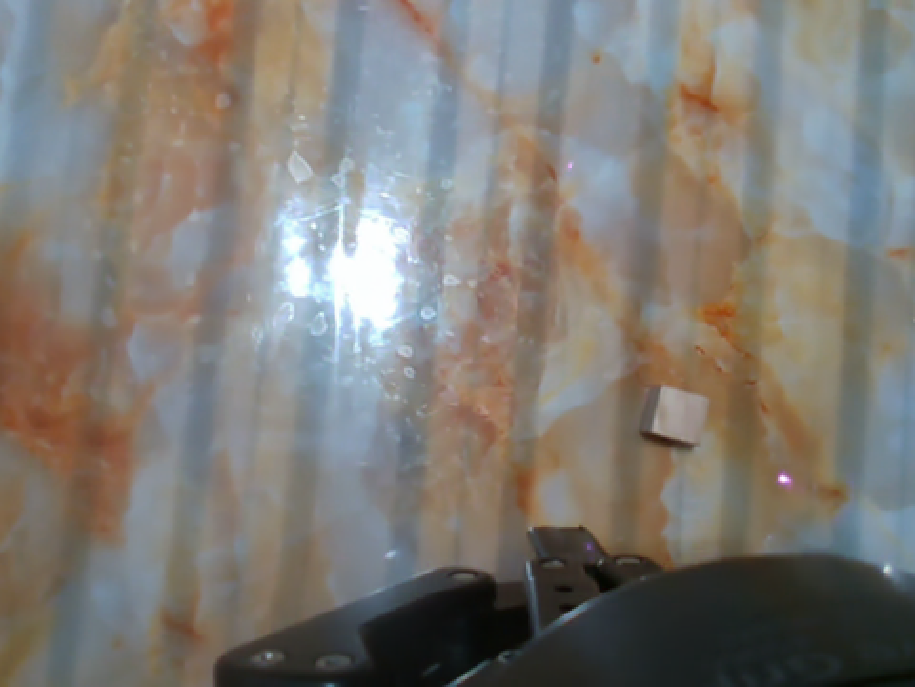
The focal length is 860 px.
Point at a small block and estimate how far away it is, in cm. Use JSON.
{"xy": [677, 409], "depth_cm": 34.3}
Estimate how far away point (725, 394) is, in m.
0.363
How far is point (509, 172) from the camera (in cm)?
37.1
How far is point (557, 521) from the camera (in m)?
0.360
